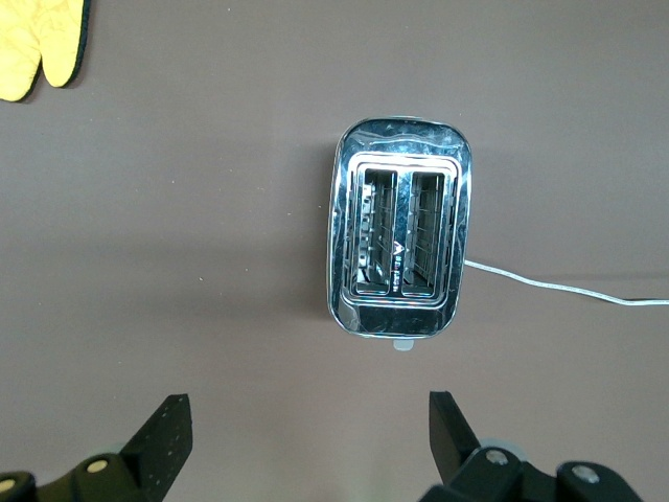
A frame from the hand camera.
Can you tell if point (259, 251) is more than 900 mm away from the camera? No
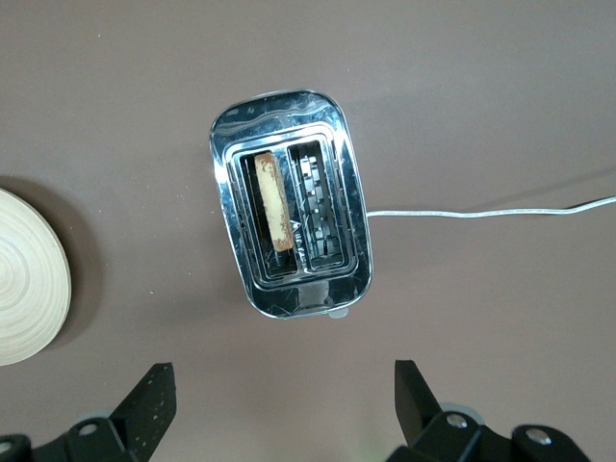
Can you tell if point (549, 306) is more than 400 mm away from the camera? Yes
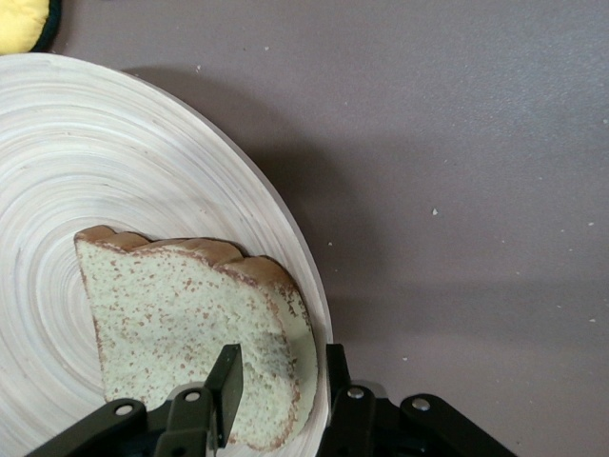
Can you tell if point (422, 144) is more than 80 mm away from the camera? Yes
